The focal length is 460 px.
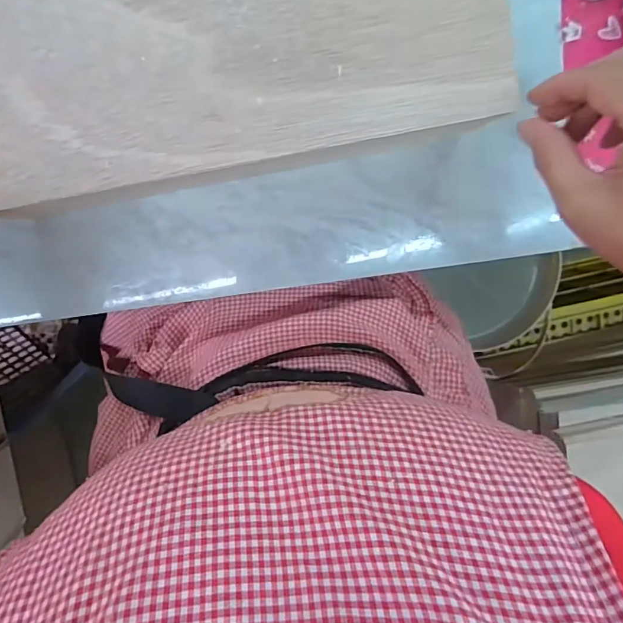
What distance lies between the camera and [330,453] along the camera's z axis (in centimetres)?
19.8

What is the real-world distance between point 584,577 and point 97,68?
0.32 meters

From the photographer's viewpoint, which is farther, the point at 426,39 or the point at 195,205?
the point at 195,205

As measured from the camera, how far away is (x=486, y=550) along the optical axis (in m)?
0.17

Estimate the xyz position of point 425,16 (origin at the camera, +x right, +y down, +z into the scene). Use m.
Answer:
(0.064, -0.167, 0.255)

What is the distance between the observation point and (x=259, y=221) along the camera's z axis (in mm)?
359

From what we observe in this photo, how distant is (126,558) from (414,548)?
0.340 ft

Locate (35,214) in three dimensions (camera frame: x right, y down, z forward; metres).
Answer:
(-0.211, -0.075, 0.338)

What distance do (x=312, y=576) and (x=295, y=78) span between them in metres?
0.24

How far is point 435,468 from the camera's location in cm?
19.3

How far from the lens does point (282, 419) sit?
214mm

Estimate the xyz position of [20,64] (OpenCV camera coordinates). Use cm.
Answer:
(-16.3, -13.9, 24.3)

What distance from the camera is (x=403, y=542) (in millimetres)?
169

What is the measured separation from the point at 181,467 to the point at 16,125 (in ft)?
0.69

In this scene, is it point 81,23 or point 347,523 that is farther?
point 81,23

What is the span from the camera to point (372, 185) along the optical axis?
0.36 metres

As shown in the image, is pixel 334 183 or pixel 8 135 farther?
pixel 334 183

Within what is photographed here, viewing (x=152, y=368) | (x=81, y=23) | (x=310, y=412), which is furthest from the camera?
(x=152, y=368)

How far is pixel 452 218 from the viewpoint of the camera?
14.64 inches

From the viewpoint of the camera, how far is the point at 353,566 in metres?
0.17

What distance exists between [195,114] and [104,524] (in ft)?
0.69

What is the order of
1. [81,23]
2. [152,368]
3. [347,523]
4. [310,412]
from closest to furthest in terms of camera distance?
[347,523]
[310,412]
[81,23]
[152,368]

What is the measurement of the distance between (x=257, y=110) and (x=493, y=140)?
0.659 feet
